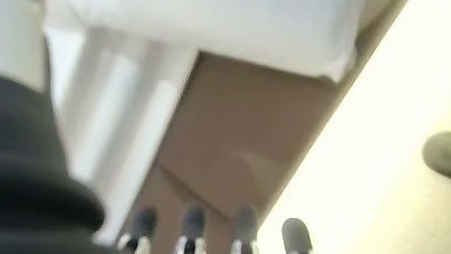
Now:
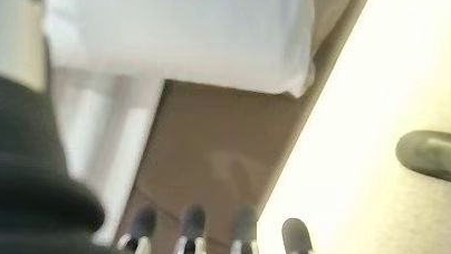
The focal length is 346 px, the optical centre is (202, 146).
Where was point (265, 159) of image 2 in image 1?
[289, 146]
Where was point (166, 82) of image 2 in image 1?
[200, 54]
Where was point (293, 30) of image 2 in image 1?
[341, 11]
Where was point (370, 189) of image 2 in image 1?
[390, 188]
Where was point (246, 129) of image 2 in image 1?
[273, 113]
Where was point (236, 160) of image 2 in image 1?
[259, 144]
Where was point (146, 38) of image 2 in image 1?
[189, 6]
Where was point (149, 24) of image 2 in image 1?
out of view
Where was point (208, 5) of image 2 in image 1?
out of view
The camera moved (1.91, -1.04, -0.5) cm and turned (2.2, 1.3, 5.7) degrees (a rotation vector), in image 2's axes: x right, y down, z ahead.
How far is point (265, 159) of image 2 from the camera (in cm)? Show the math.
Same point in image 1: (289, 146)
Lens distortion: small
With the camera's turn undone = (289, 146) rotated by (-2.2, -1.3, -5.7) degrees = (281, 151)
Shift in x = 281 − 265 = 16 px
Pixels from centre = 281 − 202 = 79 px
Depth = (focal length × move right − pixels from centre × move ahead) / shift = (346 × 1.91 − 79 × (-0.5)) / 16 = (660.86 − (-39.5)) / 16 = 700.36 / 16 = 43.8 cm
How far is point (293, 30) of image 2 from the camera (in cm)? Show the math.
Same point in image 1: (341, 11)
Lens distortion: small
With the camera's turn undone = (341, 11) rotated by (-2.2, -1.3, -5.7) degrees = (317, 15)
Shift in x = 317 − 293 = 24 px
Pixels from centre = 317 − 202 = 115 px
Depth = (focal length × move right − pixels from centre × move ahead) / shift = (346 × 1.91 − 115 × (-0.5)) / 24 = (660.86 − (-57.5)) / 24 = 718.36 / 24 = 29.9 cm
